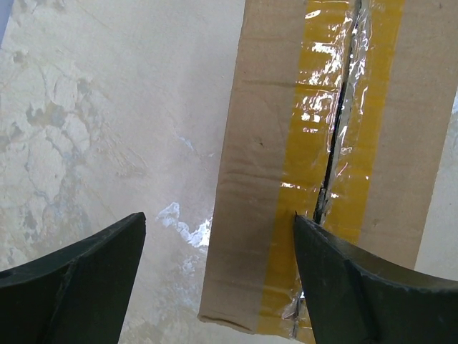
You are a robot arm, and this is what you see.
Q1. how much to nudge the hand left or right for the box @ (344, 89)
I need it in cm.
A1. 6 centimeters right

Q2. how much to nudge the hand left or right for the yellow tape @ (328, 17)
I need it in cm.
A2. 6 centimeters right

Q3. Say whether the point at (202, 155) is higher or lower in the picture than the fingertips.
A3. higher

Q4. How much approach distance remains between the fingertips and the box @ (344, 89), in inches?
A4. 2 inches

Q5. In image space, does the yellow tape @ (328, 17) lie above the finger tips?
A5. yes

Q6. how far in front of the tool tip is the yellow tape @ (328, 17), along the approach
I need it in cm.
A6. 7 centimeters

